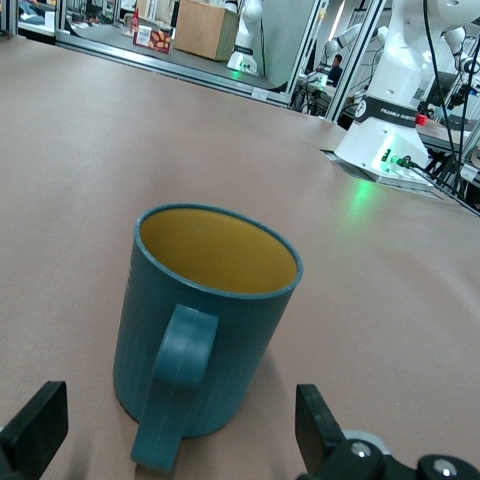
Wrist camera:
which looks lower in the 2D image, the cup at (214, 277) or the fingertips In the 2D image, the fingertips appear lower than the cup at (214, 277).
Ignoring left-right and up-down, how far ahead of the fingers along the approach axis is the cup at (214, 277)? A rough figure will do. Roughly 59 mm.
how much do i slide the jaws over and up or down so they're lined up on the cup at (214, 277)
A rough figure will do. Correction is 14 mm right and 38 mm up.
